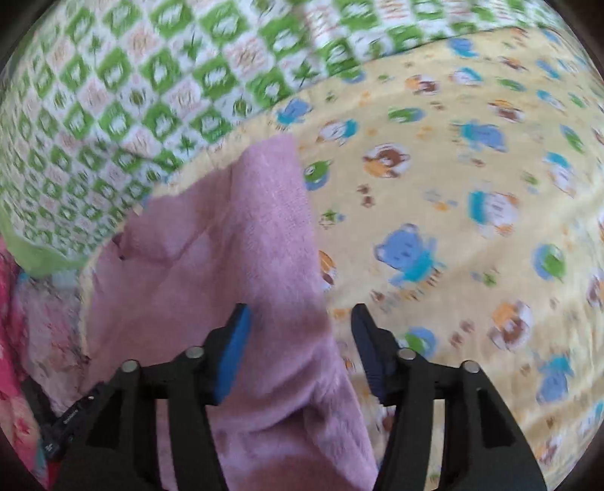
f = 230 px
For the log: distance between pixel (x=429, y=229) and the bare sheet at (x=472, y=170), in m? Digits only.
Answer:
0.048
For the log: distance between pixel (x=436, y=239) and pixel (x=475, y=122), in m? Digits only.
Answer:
0.094
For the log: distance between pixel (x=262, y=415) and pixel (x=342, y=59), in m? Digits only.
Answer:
0.280
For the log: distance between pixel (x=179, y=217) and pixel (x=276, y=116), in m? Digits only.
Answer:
0.129
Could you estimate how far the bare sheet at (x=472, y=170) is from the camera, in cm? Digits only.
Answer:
10.2
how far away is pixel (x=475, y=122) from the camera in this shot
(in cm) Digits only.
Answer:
10.6
